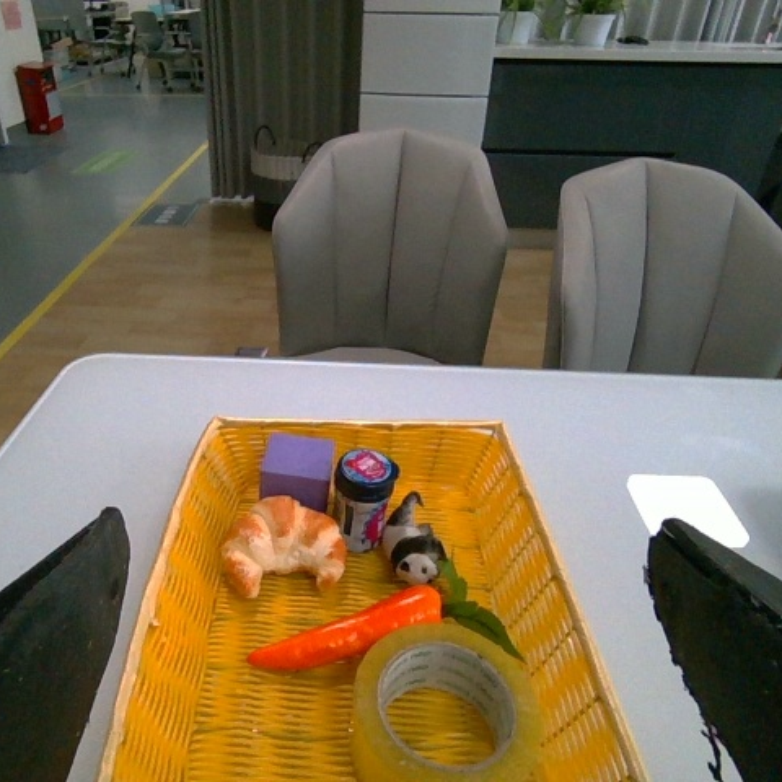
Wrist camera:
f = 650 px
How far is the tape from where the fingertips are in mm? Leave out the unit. 344
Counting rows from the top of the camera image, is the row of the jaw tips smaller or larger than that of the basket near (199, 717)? smaller
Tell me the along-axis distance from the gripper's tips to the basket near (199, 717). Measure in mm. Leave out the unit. 172
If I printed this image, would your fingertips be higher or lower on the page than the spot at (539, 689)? higher
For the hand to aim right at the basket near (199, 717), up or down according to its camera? down
